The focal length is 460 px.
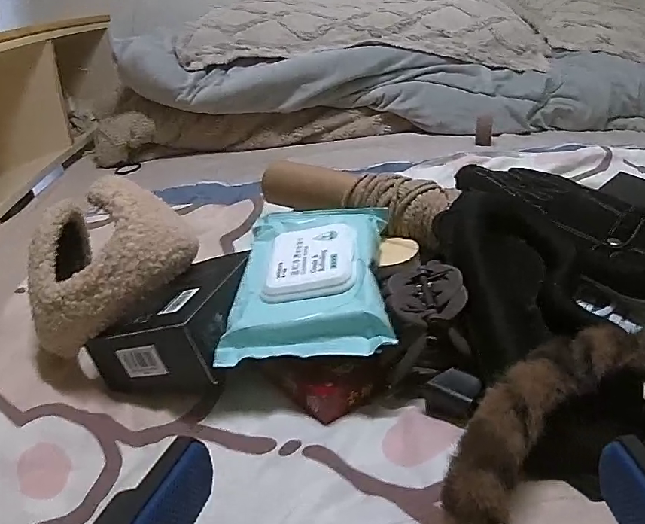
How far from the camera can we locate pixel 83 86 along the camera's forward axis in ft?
3.08

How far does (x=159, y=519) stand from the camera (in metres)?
0.08

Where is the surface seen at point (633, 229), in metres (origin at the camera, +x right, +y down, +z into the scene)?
(0.217, -0.028, 0.272)

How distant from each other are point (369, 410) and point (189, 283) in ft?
0.43

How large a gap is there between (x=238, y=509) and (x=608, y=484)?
0.534 feet

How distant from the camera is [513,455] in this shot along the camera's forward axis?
0.462ft

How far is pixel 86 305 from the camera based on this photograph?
0.835ft

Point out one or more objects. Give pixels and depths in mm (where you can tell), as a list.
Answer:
- black box (157, 335): 236 mm
- beige fleece bag (98, 262)

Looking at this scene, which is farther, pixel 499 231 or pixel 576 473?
pixel 499 231

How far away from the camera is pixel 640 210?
0.28 metres

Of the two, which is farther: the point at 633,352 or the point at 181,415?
the point at 181,415

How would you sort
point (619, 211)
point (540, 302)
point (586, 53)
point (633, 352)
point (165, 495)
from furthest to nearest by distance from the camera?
point (586, 53) > point (619, 211) > point (540, 302) > point (633, 352) > point (165, 495)

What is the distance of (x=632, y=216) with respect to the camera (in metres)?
0.28

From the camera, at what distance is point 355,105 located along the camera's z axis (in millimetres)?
699

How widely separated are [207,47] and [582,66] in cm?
62.5

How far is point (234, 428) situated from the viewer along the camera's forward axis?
236 mm

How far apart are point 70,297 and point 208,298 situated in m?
0.09

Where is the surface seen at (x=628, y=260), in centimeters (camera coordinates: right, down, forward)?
(19.8, -0.5, 25.4)
